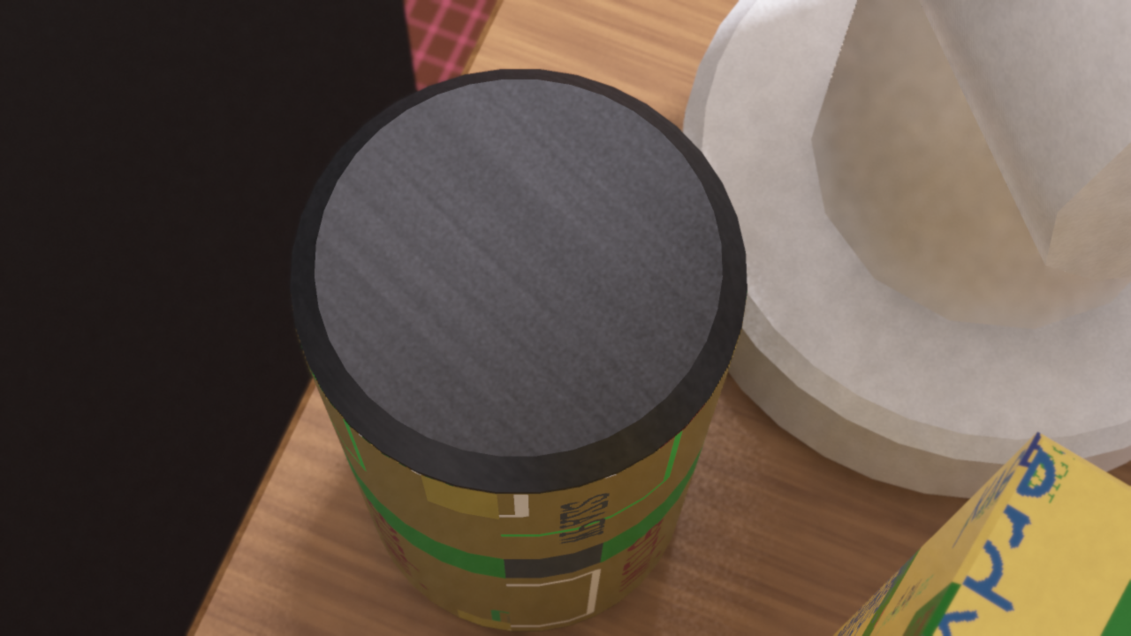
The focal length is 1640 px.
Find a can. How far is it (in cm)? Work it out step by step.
Location: (520, 336)
Endpoints: (291, 270), (713, 411)
Size in the image = √((713 - 291)² + (411 - 270)²) = 445 px
Physical size ≈ 6.4 cm
Depth = focal length · physical size / size in the image = 1640 · 6.4 / 445 = 23.6 cm
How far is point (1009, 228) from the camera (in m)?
0.281
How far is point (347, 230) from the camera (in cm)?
23.4
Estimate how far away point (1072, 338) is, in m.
0.322
